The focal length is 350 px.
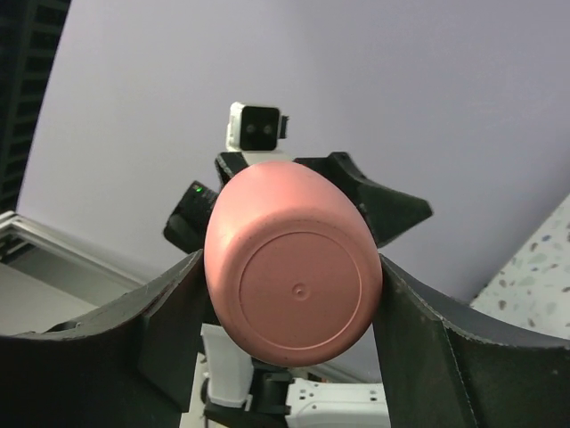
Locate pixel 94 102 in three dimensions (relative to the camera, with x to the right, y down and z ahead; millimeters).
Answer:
(-362, -213, 637)

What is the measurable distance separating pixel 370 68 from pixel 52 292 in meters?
3.037

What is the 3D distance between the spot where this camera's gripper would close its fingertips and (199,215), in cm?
21.1

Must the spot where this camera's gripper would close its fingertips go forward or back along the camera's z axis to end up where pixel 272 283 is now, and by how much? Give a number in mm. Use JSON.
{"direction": "back", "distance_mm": 37}

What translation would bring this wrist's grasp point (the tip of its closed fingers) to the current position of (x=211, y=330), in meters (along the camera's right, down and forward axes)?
(-0.098, 0.119, 0.283)

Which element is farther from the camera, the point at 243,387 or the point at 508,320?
the point at 508,320

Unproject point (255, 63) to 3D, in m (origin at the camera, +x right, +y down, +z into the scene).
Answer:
(-0.063, -0.266, 0.597)

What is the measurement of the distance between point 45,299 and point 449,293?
2950mm

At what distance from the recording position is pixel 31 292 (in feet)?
8.714

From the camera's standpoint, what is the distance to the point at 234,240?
10.9cm

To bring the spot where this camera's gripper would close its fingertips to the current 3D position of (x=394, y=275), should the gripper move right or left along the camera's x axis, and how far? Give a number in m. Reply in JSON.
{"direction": "right", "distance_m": 0.034}

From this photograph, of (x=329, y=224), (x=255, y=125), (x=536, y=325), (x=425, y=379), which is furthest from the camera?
(x=536, y=325)

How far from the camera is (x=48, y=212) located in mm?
731

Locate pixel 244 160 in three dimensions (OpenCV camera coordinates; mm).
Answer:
(-38, -46, 279)

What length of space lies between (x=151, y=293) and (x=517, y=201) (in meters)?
0.739

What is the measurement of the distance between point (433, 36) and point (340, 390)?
57.6cm

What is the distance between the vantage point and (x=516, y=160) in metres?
0.636

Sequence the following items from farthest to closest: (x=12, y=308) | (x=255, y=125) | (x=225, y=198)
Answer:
(x=12, y=308) > (x=255, y=125) > (x=225, y=198)

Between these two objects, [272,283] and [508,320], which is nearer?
[272,283]

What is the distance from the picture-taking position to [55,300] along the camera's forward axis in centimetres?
266.1

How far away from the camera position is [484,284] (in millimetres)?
739

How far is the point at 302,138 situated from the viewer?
25.29 inches

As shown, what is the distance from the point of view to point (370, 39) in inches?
22.60

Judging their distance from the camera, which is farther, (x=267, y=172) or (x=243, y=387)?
(x=243, y=387)

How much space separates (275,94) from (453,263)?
493 millimetres

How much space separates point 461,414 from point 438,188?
0.653 metres

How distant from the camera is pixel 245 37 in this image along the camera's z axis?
0.582 m
